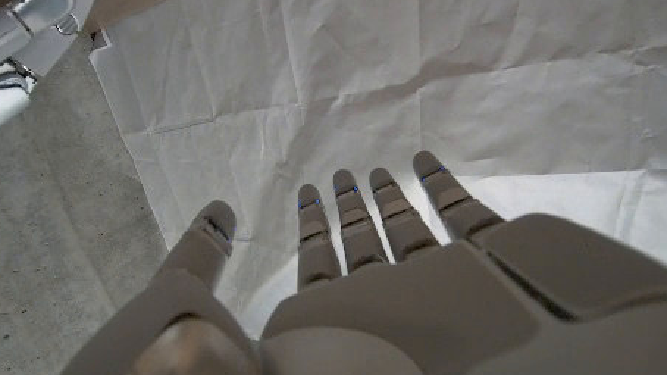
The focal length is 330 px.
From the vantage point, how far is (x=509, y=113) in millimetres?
449

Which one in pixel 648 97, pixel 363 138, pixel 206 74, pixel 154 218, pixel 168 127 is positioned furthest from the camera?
pixel 154 218

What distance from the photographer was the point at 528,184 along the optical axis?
1.497 ft

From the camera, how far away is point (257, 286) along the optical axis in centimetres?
85.7

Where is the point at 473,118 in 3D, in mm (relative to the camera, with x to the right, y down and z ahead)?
(193, -88, 468)

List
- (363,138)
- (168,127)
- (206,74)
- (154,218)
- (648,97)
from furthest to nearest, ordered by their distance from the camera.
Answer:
(154,218) → (168,127) → (206,74) → (363,138) → (648,97)

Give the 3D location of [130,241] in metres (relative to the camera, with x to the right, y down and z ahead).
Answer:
(-0.623, 0.152, 0.958)

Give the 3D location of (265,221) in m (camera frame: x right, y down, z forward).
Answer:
(-0.166, 0.075, 0.776)

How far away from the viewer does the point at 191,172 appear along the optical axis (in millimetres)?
860

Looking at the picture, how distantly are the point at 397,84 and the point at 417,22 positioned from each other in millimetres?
83

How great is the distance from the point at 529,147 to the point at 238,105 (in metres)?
0.543

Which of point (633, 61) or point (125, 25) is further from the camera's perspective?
point (125, 25)

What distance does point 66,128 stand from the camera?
811mm

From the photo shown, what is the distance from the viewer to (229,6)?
62.9 cm

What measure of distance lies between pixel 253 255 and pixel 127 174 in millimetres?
477

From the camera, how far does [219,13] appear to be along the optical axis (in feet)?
2.116

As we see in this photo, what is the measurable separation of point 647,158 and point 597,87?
9.1 cm

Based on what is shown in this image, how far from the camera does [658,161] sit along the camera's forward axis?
394mm

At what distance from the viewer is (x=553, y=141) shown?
43.3 centimetres

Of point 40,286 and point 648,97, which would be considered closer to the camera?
point 648,97

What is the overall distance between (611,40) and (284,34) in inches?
18.31

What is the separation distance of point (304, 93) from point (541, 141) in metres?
0.381
